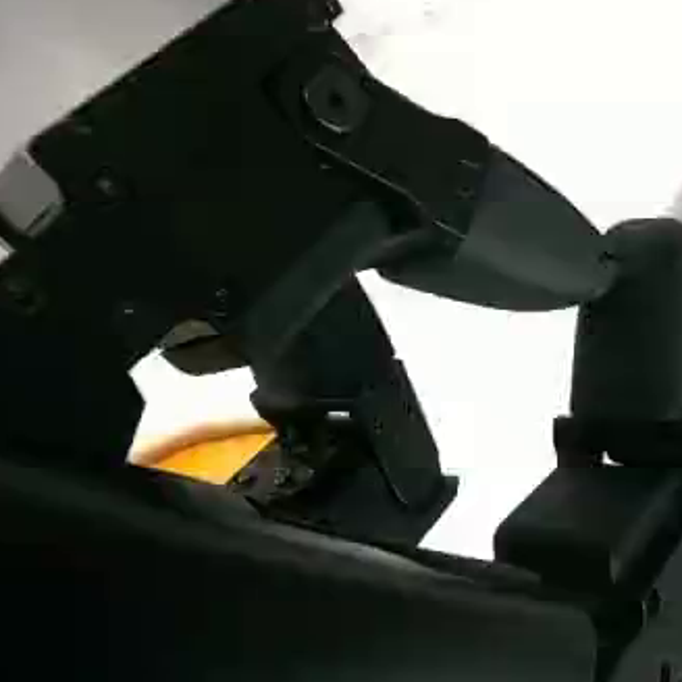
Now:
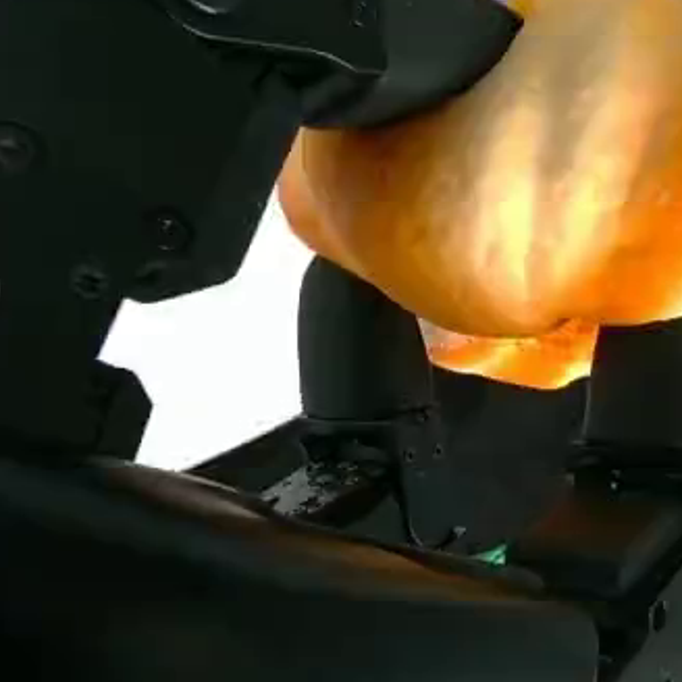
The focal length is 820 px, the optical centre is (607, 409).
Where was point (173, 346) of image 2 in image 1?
[500, 488]
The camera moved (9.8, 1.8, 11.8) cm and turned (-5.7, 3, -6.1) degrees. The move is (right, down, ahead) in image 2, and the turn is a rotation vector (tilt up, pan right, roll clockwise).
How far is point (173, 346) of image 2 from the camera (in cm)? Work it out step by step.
Match in image 1: (500, 488)
Lens distortion: small
With the camera's turn undone = (500, 488) rotated by (5.7, -3, 6.1) degrees = (453, 392)
Shift in x = 453 - 173 = 280 px
Pixels from centre = 453 - 607 = -154 px
Depth = (focal length * move right - pixels from centre * move ahead) / shift = (820 * 9.8 - (-154) * 11.8) / 280 = (8036 - (-1817.2)) / 280 = 9853.2 / 280 = 35.2 cm
